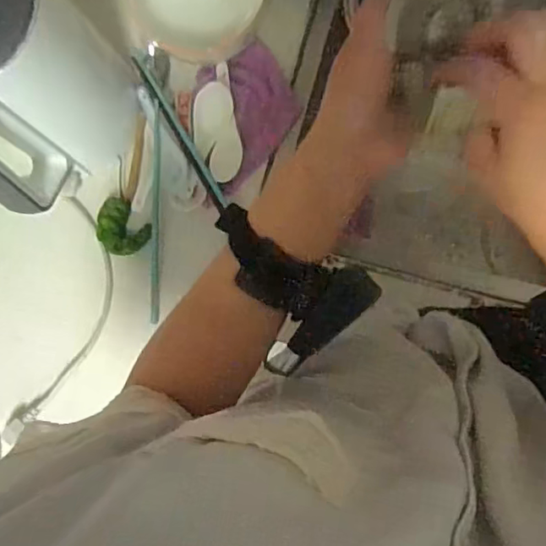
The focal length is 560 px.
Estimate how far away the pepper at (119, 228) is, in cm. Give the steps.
Opposite edges: (100, 207), (142, 248)
Physical size ≈ 6.6 cm
Apparent size = √((142 - 100)² + (248 - 207)²) = 59 px
Depth = focal length · physical size / apparent size = 560 · 6.6 / 59 = 62.6 cm
